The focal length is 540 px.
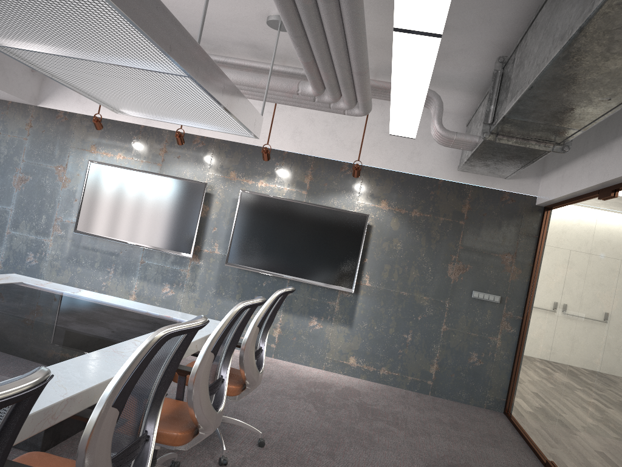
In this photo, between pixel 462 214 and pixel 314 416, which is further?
pixel 462 214

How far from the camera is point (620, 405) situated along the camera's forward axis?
11.8ft

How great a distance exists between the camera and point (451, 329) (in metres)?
6.36

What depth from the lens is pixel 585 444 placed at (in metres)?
4.00

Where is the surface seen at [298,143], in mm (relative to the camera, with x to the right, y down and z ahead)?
(-155, -1122, 6698)

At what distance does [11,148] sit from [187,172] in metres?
2.50

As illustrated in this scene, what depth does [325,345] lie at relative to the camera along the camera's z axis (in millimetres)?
6548

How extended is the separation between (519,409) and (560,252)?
1.75 metres

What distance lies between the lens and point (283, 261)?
21.4 feet

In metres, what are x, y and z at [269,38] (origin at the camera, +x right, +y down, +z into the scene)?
(-0.40, -1.89, 5.23)

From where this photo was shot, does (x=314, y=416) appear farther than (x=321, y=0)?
Yes

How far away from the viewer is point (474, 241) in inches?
250

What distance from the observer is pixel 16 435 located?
1113 millimetres

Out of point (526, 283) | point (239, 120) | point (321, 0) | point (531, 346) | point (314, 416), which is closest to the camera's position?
point (321, 0)

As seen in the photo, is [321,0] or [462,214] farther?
[462,214]

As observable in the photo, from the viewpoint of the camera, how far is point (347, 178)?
660cm

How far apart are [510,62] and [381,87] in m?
1.42

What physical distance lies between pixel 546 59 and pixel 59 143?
6257mm

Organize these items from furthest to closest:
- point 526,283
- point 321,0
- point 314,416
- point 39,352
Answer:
point 526,283 → point 314,416 → point 321,0 → point 39,352

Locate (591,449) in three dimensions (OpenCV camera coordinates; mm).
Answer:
(2019, 1555, 3879)

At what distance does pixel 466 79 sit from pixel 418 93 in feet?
8.13

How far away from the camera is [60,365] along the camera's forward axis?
93.4 inches

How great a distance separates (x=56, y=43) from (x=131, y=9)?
98cm
